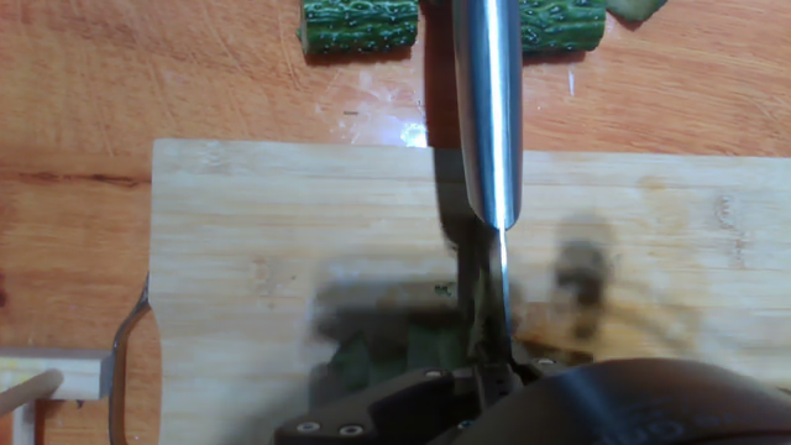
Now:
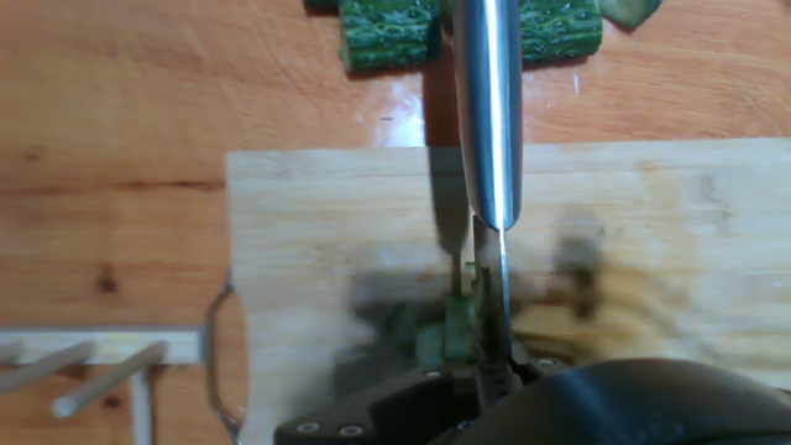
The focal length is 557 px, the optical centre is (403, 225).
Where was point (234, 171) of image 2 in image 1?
[161, 162]
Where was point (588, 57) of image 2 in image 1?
[587, 53]
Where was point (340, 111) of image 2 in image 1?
[296, 101]
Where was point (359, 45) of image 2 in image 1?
[318, 20]
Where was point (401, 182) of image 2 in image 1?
[364, 186]
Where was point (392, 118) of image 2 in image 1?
[357, 112]
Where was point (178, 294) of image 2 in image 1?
[84, 312]
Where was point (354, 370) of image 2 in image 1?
[293, 413]
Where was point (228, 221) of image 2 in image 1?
[151, 225]
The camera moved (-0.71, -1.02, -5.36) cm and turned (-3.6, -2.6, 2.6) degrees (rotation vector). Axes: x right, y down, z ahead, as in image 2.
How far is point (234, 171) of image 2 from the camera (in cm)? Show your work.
Match in image 1: (161, 162)
Lens distortion: small
With the camera's turn undone = (161, 162) rotated by (3.6, 2.6, -2.6) degrees = (185, 138)
Shift in x = 185 - 234 = -49 px
Pixels from centre = 185 - 403 = -218 px
Depth = (focal length * move right - pixels from centre * move ahead) / shift = (557 * (-0.71) - (-218) * (-5.36)) / (-49) = (-395.47 - 1168.48) / (-49) = -1563.95 / (-49) = 31.9 cm
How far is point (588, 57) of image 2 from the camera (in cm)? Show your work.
Match in image 1: (587, 53)
Lens distortion: small
With the camera's turn undone = (587, 53) rotated by (3.6, 2.6, -2.6) degrees = (611, 2)
Shift in y = 2 - 57 = -55 px
Pixels from centre = 2 - 225 = -223 px
Depth = (focal length * move down - pixels from centre * move ahead) / shift = (557 * (-1.02) - (-223) * (-5.36)) / (-55) = (-568.14 - 1195.28) / (-55) = -1763.42 / (-55) = 32.1 cm
